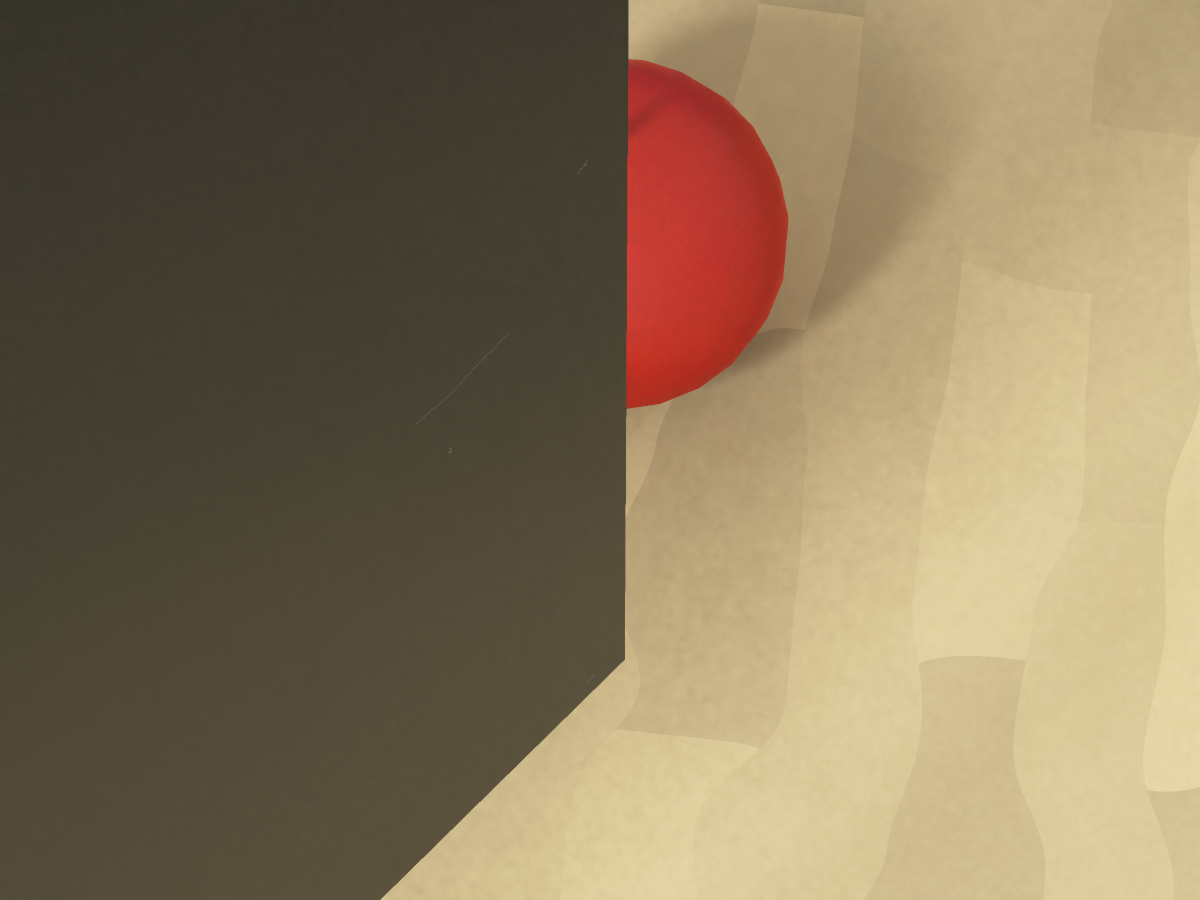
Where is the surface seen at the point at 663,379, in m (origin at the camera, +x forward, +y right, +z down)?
(0.576, 0.011, -0.012)

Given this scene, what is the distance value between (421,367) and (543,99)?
31 millimetres

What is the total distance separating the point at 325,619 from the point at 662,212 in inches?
9.17

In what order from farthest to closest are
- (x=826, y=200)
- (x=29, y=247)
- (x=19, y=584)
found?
1. (x=826, y=200)
2. (x=19, y=584)
3. (x=29, y=247)

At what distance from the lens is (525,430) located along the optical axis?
0.349 m

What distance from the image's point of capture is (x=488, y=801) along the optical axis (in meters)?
0.573

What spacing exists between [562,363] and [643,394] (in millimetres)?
235

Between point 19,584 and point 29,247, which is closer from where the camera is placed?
point 29,247

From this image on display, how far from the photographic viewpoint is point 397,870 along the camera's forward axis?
41.2cm

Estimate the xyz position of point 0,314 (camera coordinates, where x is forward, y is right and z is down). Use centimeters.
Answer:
(24.9, -4.4, -1.0)

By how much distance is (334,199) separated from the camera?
28.0cm

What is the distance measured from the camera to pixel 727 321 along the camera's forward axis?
0.573m

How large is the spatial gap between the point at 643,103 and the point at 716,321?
39 mm

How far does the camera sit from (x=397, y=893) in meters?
0.566

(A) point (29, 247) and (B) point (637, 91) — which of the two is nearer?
(A) point (29, 247)

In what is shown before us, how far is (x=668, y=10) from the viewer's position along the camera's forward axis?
0.646 m

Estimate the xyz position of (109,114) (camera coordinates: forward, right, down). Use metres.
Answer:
(0.243, -0.035, -0.024)

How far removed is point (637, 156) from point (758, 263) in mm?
28

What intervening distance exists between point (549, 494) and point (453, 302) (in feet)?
0.190

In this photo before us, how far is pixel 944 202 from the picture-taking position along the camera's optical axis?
24.65 inches

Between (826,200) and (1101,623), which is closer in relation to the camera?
(1101,623)

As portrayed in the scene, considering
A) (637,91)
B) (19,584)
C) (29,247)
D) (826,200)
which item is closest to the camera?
(29,247)

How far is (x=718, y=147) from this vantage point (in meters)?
0.571
